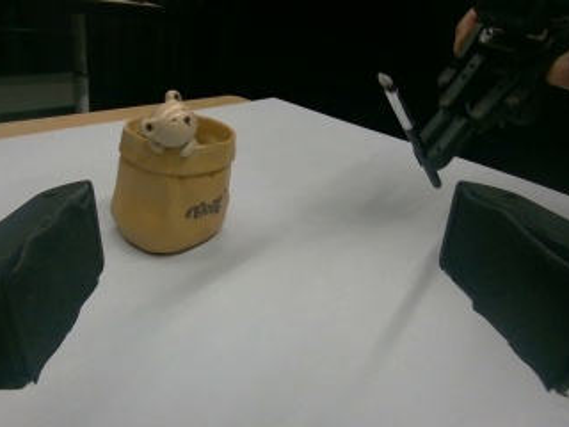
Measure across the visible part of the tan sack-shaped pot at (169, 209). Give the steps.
True size ≈ 7.4 cm
Edges: (118, 177), (227, 190)
Size in pixels = √((227 - 118)² + (190 - 177)²) = 110 px
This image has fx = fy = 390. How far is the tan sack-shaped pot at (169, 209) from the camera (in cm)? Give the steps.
Distance = focal length × true size / size in pixels = 390 × 7.4 / 110 = 26.2 cm
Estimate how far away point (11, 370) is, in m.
0.064
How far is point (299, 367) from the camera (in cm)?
20.3
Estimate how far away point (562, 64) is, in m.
0.257
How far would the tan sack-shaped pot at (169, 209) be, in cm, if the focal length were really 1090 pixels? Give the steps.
Distance = focal length × true size / size in pixels = 1090 × 7.4 / 110 = 73.3 cm
